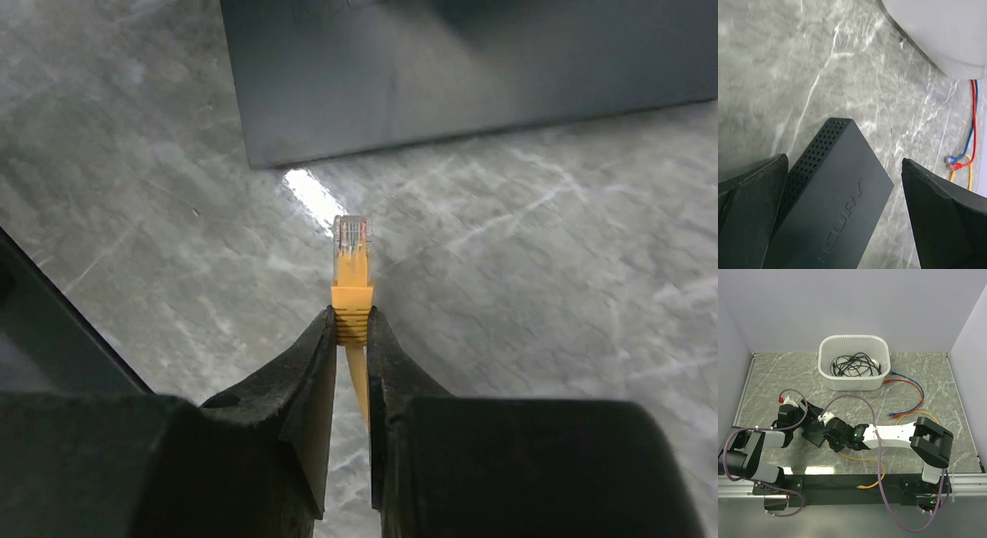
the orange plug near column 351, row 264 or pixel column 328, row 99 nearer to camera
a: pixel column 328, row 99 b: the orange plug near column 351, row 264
b
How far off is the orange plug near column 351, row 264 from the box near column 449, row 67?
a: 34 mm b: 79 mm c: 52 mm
b
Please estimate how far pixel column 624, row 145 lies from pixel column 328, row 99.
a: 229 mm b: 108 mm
b
